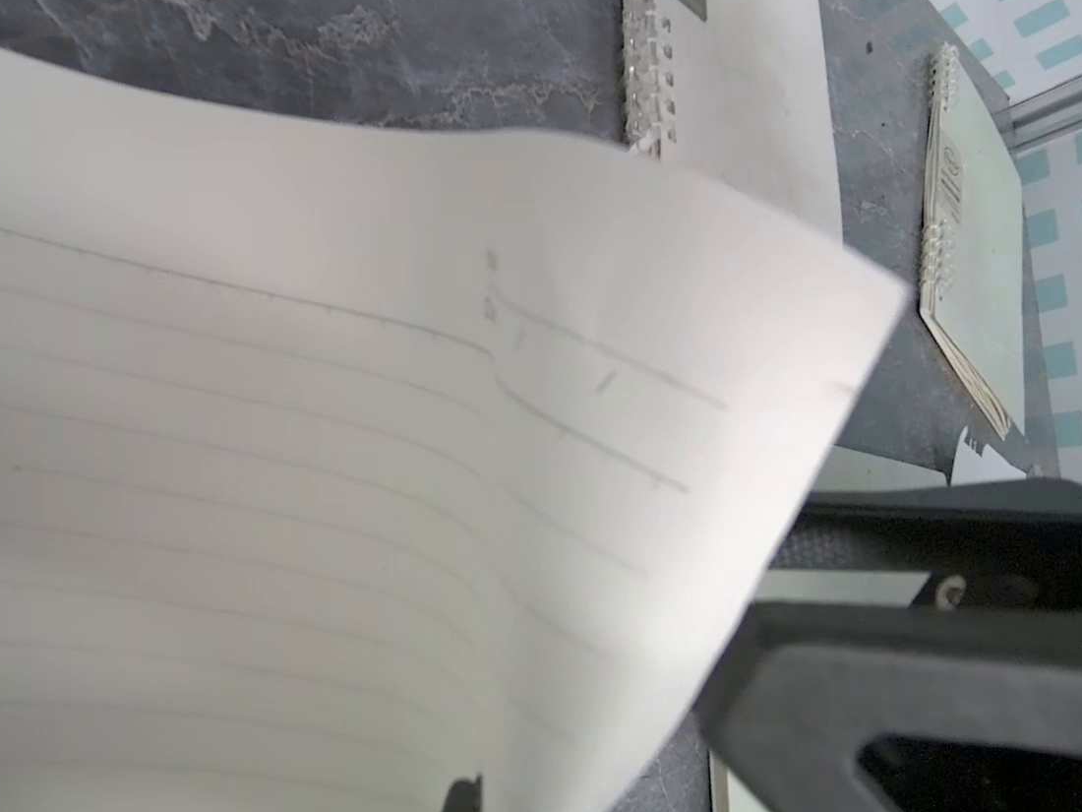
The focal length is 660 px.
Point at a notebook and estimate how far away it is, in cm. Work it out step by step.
Location: (974, 186)
Edge pixels: (969, 83), (971, 395)
Size in pixels = sqrt((971 - 969)**2 + (395 - 83)**2) = 312 px
Physical size ~ 21.9 cm
Depth = focal length * physical size / size in pixels = 660 * 21.9 / 312 = 46.3 cm
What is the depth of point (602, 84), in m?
0.23
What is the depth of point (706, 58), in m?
0.25
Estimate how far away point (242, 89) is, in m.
0.15
